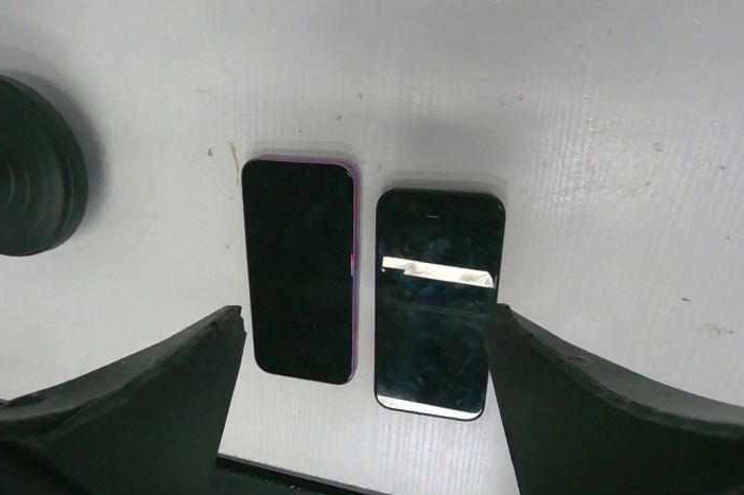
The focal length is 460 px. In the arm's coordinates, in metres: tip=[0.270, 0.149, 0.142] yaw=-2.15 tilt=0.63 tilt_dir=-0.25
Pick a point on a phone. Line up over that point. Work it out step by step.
Phone: at (439, 227)
Spot straight below the gripper: (416, 230)
Offset right in the picture ≈ 0.013 m
Offset up in the picture ≈ 0.002 m
Picture right, in the arm's axes = (cos(yaw), sin(yaw)) = (cos(-2.15), sin(-2.15)) = (-0.547, -0.837)
Picture up, in the arm's axes = (-sin(yaw), cos(yaw)) = (0.837, -0.547)
Move = offset right × picture right + offset up × picture up = 0.013 × (-0.547, -0.837) + 0.002 × (0.837, -0.547) = (-0.005, -0.012) m
Target = tip + move = (0.270, 0.149) + (-0.005, -0.012) = (0.265, 0.137) m
Distance to move = √((-0.005)² + (-0.012)²) = 0.013 m
Lined up before the move (within 0.02 m)? 0.013 < 0.02, so yes
